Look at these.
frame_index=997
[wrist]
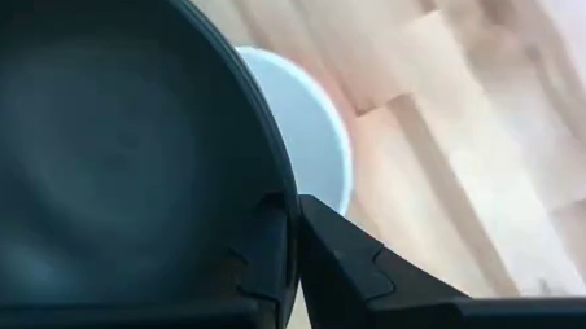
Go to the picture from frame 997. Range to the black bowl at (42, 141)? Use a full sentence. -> Looking through the camera, the black bowl at (42, 141) is about 5.4 inches away.
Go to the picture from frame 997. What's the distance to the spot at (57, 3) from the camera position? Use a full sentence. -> Judging by eye, the spot at (57, 3) is 4.5 inches from the camera.
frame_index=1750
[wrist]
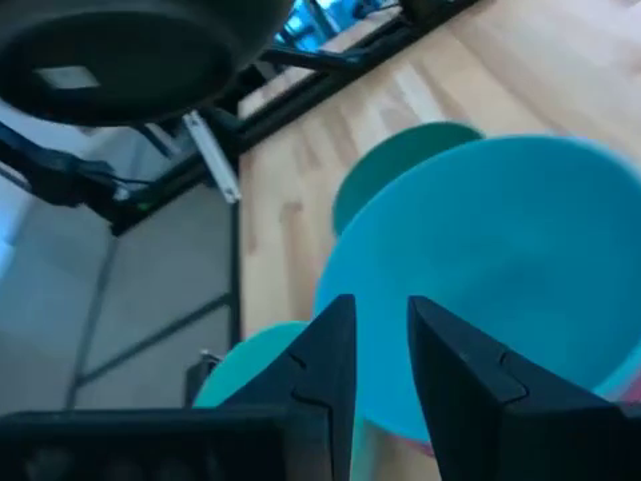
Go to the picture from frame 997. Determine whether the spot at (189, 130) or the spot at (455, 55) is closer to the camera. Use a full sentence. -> Checking the spot at (189, 130) against the spot at (455, 55), the one with less depth is the spot at (189, 130).
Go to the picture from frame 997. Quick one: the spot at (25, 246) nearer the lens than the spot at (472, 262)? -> Yes.
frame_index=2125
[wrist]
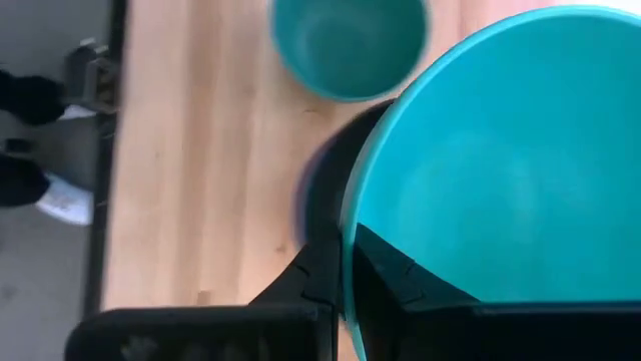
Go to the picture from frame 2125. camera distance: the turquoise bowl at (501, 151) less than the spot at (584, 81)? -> No.
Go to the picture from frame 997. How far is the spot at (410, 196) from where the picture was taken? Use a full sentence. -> Relative to the camera, the spot at (410, 196) sits at a depth of 13.6 inches.
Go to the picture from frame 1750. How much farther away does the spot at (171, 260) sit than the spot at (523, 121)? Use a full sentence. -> The spot at (171, 260) sits deeper in the scene than the spot at (523, 121), by 73.2 inches.
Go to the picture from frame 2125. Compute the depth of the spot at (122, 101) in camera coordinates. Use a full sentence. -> In camera coordinates, the spot at (122, 101) has a depth of 13.5 inches.
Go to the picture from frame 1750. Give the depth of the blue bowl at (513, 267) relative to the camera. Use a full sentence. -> The distance from the camera to the blue bowl at (513, 267) comes out to 9.0 inches.
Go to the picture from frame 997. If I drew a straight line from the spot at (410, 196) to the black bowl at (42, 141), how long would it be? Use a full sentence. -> Taking depth into account, the spot at (410, 196) and the black bowl at (42, 141) are 10.8 inches apart.
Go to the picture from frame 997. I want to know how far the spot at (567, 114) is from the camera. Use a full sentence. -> The image puts the spot at (567, 114) at a depth of 12.2 inches.
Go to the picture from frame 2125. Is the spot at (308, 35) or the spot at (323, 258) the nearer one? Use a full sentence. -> When the spot at (308, 35) and the spot at (323, 258) are compared by distance to the camera, the closer is the spot at (323, 258).
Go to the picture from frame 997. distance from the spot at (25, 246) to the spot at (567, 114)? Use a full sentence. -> Between the spot at (25, 246) and the spot at (567, 114), the distance is 13.3 inches.
